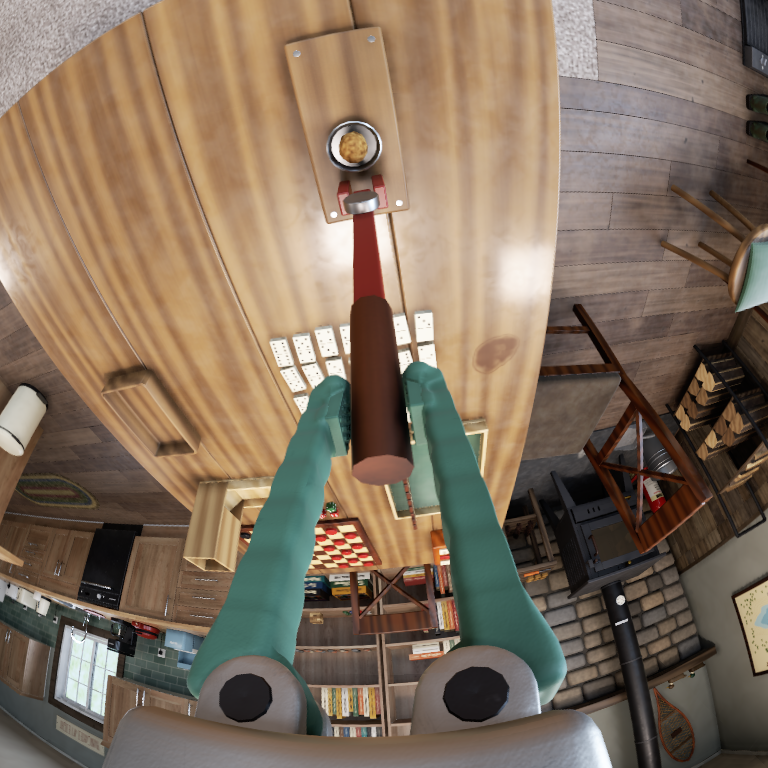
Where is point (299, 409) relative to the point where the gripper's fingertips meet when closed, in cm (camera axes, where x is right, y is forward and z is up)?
(-14.4, 45.8, -3.9)

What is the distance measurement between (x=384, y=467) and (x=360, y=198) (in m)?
0.25

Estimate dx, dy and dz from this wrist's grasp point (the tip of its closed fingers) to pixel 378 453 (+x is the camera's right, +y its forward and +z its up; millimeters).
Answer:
(0, -43, -19)

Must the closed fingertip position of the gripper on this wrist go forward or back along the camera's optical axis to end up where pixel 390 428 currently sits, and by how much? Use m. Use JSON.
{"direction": "back", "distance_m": 0.035}

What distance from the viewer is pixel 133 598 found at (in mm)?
2134

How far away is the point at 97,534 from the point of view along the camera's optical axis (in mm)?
2561

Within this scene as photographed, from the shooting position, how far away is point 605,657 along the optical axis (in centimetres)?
178.6

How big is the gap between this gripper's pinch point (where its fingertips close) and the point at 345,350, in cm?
38.1

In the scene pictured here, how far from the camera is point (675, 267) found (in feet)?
4.12

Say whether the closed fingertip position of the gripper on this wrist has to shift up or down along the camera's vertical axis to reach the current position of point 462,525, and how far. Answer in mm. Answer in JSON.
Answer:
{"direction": "down", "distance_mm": 26}

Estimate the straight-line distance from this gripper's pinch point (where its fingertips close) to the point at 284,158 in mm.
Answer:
337

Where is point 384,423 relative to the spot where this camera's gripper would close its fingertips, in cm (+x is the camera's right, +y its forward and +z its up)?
(0.3, -3.5, -1.0)

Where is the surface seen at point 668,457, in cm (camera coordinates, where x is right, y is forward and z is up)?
(194.3, 197.4, -50.2)

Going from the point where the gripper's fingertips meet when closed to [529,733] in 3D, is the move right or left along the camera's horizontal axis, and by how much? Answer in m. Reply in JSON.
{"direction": "right", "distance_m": 0.017}

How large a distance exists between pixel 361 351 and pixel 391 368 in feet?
0.06

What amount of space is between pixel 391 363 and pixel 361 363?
0.01 m

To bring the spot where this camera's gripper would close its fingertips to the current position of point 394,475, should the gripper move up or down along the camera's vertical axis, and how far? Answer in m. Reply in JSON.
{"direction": "down", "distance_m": 0.030}

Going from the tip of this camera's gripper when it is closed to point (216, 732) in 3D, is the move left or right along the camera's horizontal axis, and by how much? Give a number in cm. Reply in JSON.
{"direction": "left", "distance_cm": 1.7}

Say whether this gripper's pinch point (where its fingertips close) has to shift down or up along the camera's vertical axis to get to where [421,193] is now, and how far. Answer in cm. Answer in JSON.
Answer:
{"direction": "up", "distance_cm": 23.1}

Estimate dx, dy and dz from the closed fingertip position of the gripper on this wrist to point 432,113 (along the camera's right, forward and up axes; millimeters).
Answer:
(56, 156, 303)
